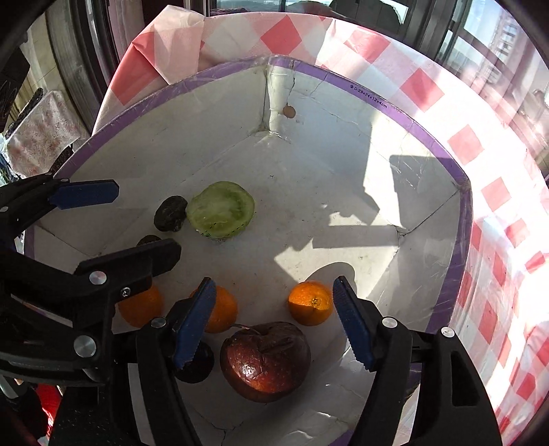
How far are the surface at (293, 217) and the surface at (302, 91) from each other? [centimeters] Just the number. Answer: 14.2
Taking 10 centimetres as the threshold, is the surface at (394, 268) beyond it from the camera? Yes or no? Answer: Yes.
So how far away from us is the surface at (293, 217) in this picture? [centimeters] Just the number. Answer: 22.3
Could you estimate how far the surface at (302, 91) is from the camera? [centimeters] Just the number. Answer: 19.7
